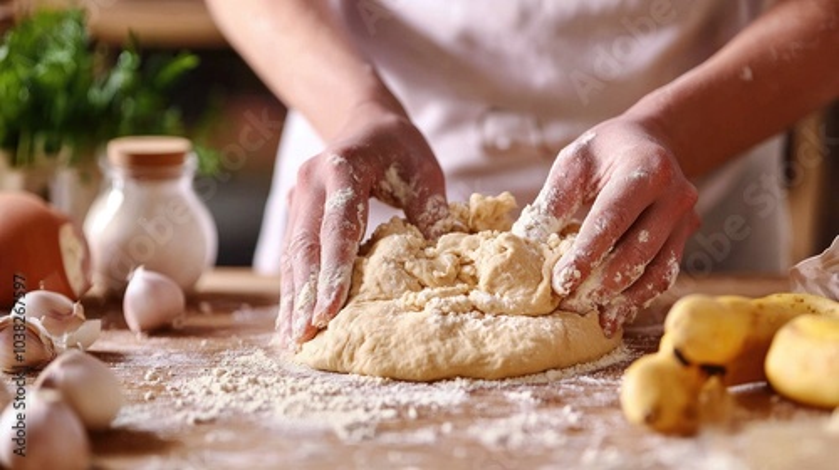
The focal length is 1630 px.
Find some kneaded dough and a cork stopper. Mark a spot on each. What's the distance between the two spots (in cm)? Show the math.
Kneaded dough: at (457, 304), depth ≈ 119.8 cm
Cork stopper: at (148, 151), depth ≈ 144.9 cm
Offset across the image ≈ 29.6 cm
Depth offset = 144.9 − 119.8 = 25.1 cm
Total distance = √(offset across the image² + depth offset²) = √(29.6² + 25.1²) = 38.8 cm
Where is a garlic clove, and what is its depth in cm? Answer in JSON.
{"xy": [84, 386], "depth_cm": 105.5}
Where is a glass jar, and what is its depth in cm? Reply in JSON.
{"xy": [150, 215], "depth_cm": 144.8}
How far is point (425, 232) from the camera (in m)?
1.291
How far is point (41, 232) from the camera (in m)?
1.351
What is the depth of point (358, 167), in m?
1.272
